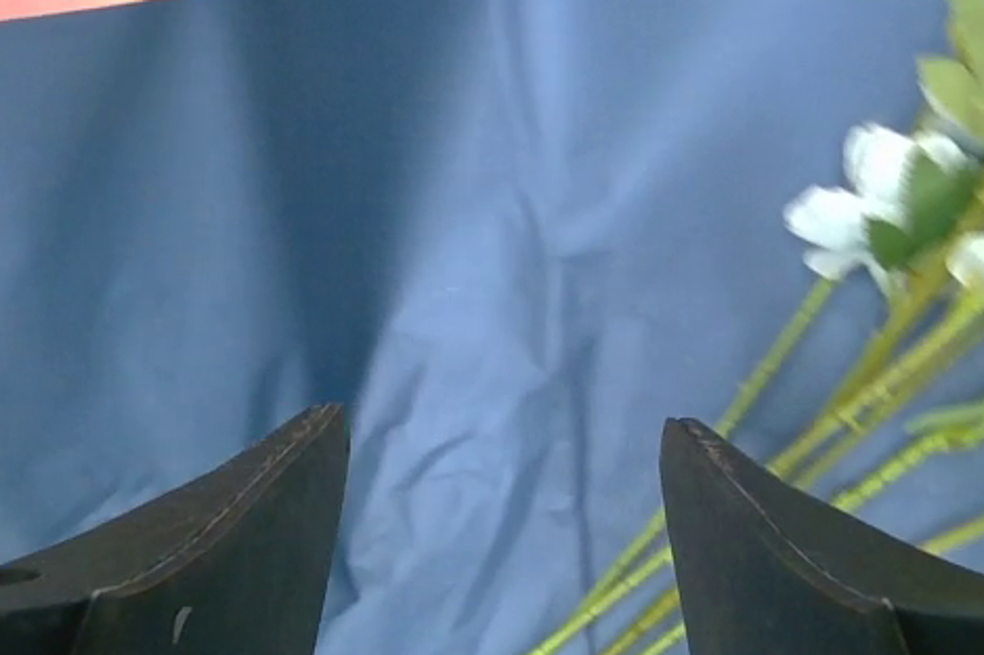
**Question:** What direction, left or right, puts the gripper in line with the blue paper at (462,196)?
**Answer:** left

**Question:** Forward gap along the tool axis between gripper tips and the blue paper in centimetres?
**Answer:** 20.3

